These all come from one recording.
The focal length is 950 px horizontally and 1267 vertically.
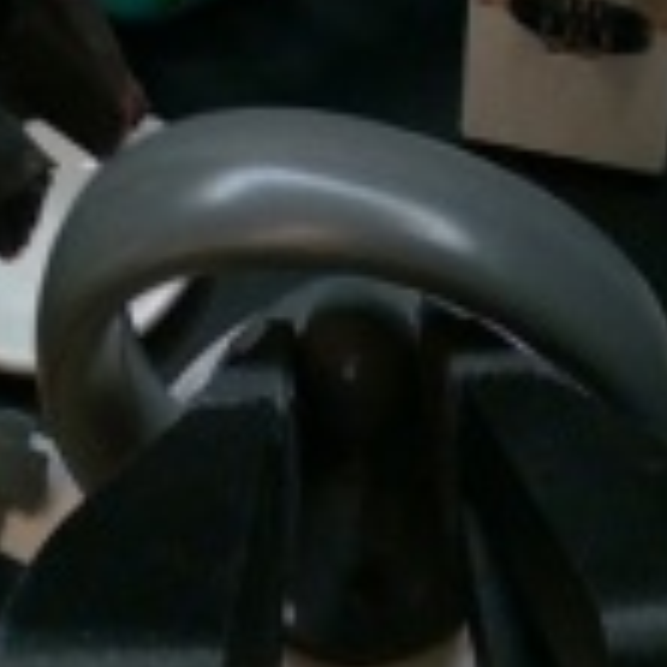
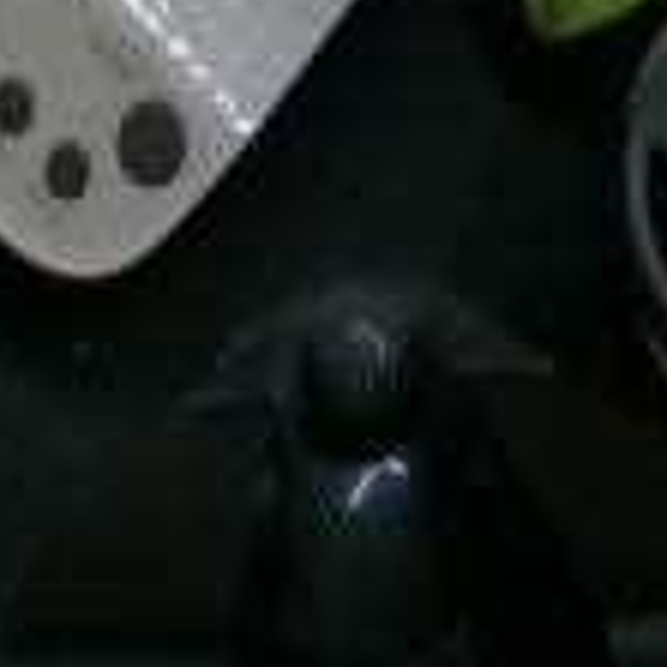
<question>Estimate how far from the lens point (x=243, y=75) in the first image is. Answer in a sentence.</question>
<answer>The camera sees point (x=243, y=75) in the first image at a depth of 384 mm.</answer>
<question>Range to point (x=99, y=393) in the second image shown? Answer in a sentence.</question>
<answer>Judging by eye, point (x=99, y=393) in the second image shown is 181 mm from the camera.</answer>
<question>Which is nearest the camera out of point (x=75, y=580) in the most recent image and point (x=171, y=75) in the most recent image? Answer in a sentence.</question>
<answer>Of the two, point (x=75, y=580) in the most recent image and point (x=171, y=75) in the most recent image, the one nearest the camera is point (x=75, y=580) in the most recent image.</answer>
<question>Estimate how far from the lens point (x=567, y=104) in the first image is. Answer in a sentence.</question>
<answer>From the lens, point (x=567, y=104) in the first image is about 318 mm away.</answer>
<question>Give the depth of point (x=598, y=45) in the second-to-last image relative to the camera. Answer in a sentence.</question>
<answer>The distance from the camera to point (x=598, y=45) in the second-to-last image is 301 mm.</answer>
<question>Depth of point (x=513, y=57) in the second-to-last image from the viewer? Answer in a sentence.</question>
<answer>From the lens, point (x=513, y=57) in the second-to-last image is about 315 mm away.</answer>
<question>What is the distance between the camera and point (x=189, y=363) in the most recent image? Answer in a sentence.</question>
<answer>The range from the camera to point (x=189, y=363) in the most recent image is 186 mm.</answer>
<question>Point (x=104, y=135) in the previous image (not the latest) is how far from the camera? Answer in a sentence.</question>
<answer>The camera depth at point (x=104, y=135) in the previous image (not the latest) is 176 mm.</answer>
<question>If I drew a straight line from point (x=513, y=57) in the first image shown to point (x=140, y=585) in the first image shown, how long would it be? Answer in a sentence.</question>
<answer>Measured in 3D, the distance from point (x=513, y=57) in the first image shown to point (x=140, y=585) in the first image shown is 261 mm.</answer>
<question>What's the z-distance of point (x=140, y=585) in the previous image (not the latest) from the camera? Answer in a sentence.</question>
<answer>The distance from the camera to point (x=140, y=585) in the previous image (not the latest) comes out to 81 mm.</answer>
